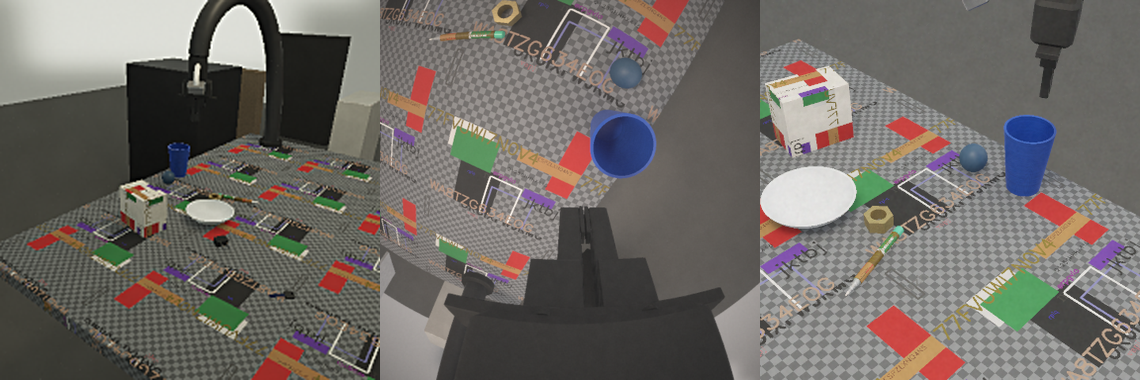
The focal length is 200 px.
Query: The ball at [625, 72] and point [751, 165]: distance?
Result: 159.5 cm
Query: Now determine: point [751, 169] or the nut at [504, 7], which is farther from the camera?
Result: point [751, 169]
Query: Which is farther away in this picture, the ball at [625, 72] or point [502, 214]?
Result: point [502, 214]
Query: How far back from the lens is the cup at [621, 143]?
Result: 25.0 cm
Query: Using depth, how far is the cup at [621, 143] from point [403, 93]?
Result: 35.3 cm
Query: Which one is deeper in the image, point [751, 165] or the pen at [470, 36]?
Result: point [751, 165]
Query: i need the depth for point [403, 93]
Result: 21.9 cm
Query: Determine the distance from the nut at [504, 7] to the pen at [470, 36].
Result: 5.8 cm
